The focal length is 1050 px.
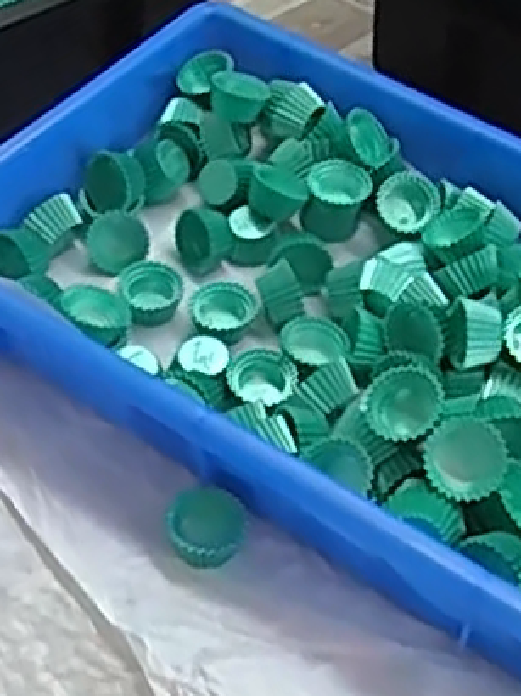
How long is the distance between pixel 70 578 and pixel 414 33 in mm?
400

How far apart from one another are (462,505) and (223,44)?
0.305m

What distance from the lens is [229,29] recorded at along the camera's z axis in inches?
23.45

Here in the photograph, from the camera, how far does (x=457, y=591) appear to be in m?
0.385

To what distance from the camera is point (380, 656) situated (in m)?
0.412

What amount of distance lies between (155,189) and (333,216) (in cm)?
9.8

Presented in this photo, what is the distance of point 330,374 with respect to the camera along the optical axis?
0.474 meters

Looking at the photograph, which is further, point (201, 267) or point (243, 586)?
point (201, 267)

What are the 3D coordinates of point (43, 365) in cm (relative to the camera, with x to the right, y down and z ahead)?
(-9.7, 0.7, 47.5)

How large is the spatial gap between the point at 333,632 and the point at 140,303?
0.641ft

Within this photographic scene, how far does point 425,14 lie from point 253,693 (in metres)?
0.418

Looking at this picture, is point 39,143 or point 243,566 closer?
point 243,566

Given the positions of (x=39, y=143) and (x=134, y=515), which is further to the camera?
(x=39, y=143)

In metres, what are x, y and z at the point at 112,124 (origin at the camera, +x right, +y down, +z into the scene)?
(-0.080, -0.122, 0.568)

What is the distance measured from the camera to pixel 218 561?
0.436m

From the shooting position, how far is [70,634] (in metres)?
0.416

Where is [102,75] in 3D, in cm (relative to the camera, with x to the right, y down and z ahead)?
(-8.3, -14.3, 54.7)

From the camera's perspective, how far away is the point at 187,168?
1.899ft

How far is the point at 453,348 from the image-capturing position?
47.1 centimetres

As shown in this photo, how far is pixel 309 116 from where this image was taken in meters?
0.566

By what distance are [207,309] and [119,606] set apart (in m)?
0.157
